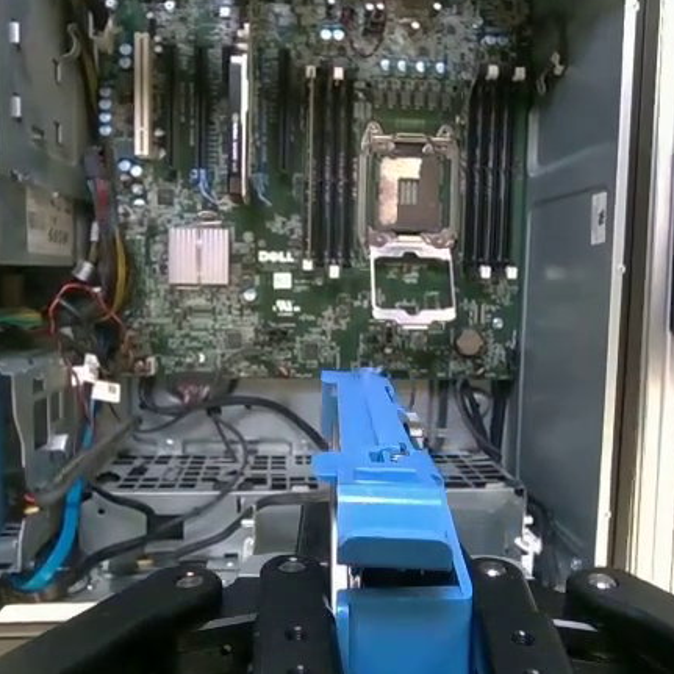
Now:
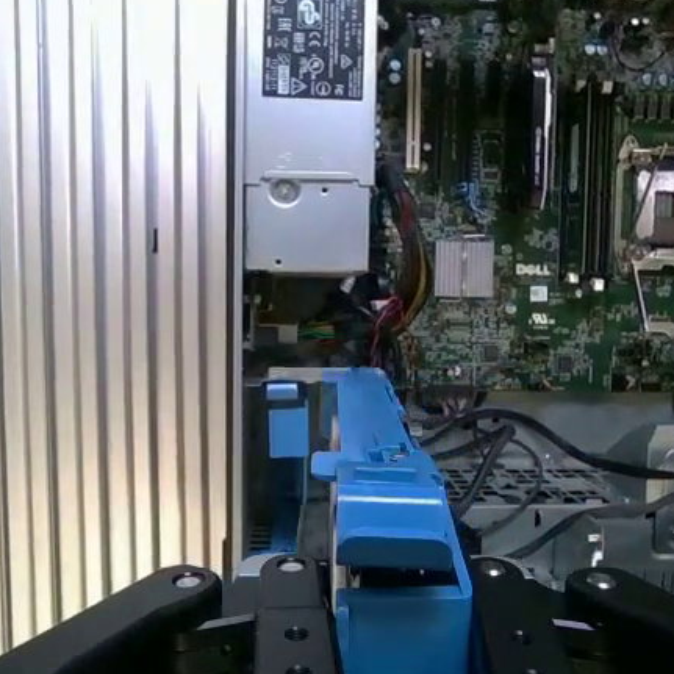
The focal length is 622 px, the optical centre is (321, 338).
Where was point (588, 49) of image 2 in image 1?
[325, 34]
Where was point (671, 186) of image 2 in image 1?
[415, 173]
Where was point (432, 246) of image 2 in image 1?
[170, 233]
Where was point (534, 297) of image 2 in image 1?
[277, 284]
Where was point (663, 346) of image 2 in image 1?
[411, 333]
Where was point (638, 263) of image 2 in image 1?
[378, 250]
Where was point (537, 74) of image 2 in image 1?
[234, 60]
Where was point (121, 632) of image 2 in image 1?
on the gripper
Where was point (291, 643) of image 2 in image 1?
on the gripper
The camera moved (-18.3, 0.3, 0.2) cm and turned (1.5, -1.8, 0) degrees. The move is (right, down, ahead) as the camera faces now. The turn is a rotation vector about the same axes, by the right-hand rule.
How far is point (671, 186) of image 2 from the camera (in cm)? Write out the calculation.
Same point in image 1: (415, 173)
Lens distortion: small
With the camera's turn undone = (415, 173) rotated by (-1.5, 1.8, 0) degrees = (434, 189)
Disparity in x = 434 - 671 = -237 px
Pixels from centre = 434 - 321 = 113 px
Depth = (focal length · move right - pixels from centre · move ahead) / disparity = (622 · (-18.3) - 113 · 0.2) / (-237) = (-11382.6 - 22.6) / (-237) = -11405.2 / (-237) = 48.1 cm
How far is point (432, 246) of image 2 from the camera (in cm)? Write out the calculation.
Same point in image 1: (170, 233)
Lens distortion: small
With the camera's turn undone = (170, 233) rotated by (-1.5, 1.8, 0) degrees = (191, 250)
Disparity in x = 191 - 432 = -241 px
Pixels from centre = 191 - 321 = -130 px
Depth = (focal length · move right - pixels from centre · move ahead) / disparity = (622 · (-18.3) - (-130) · 0.2) / (-241) = (-11382.6 - (-26)) / (-241) = -11356.6 / (-241) = 47.1 cm
